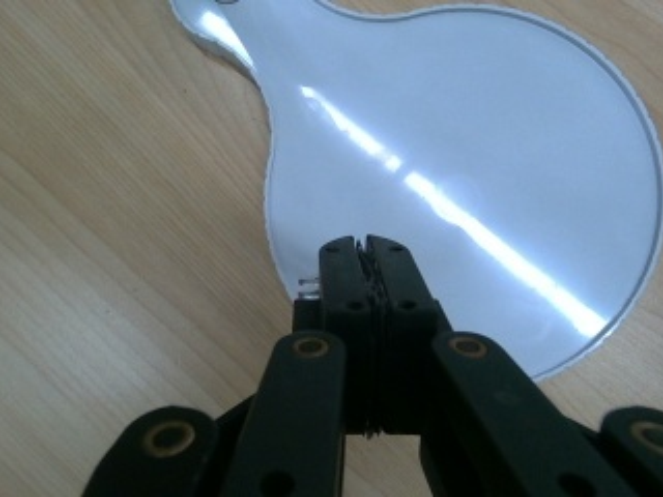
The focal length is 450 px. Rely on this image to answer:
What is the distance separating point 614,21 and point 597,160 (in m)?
0.065

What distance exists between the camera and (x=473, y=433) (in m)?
0.057

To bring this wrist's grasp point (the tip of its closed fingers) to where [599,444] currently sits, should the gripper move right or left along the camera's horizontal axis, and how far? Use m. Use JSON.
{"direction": "right", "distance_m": 0.027}

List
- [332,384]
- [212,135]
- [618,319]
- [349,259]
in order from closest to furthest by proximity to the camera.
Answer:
[332,384], [349,259], [618,319], [212,135]

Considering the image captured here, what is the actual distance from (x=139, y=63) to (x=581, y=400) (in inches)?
10.34

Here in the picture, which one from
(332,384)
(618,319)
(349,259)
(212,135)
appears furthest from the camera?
(212,135)

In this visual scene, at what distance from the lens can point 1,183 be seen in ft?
0.753

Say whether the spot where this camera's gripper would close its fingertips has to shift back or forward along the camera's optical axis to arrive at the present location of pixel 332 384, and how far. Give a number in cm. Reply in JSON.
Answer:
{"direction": "back", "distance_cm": 4.9}

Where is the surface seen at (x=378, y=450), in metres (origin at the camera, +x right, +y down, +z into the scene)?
(0.022, 0.094, 0.210)

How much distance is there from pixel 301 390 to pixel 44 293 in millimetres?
219

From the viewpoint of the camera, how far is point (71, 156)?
0.740 feet

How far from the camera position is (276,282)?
21.5cm

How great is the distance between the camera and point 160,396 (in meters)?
0.221

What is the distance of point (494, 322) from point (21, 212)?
0.782 ft

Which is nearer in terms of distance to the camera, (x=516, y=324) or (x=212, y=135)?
(x=516, y=324)

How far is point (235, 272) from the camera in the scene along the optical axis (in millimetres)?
217

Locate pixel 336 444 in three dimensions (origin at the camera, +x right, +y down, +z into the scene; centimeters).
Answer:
(0.1, 2.3, 5.2)

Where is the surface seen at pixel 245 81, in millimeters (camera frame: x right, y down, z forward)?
(-42, -81, 217)

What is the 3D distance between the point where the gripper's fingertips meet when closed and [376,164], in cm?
10.1

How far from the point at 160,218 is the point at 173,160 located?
1.15 inches

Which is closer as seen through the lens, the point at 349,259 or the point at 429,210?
the point at 349,259

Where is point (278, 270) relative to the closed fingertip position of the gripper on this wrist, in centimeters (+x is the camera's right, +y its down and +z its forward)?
(-3.0, 0.3, 9.0)

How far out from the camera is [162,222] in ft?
0.724

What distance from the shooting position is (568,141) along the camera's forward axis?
19.5 centimetres

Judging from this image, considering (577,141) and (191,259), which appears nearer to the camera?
(577,141)

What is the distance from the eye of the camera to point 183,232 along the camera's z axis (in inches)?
8.65

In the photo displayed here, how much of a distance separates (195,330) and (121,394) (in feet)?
0.168
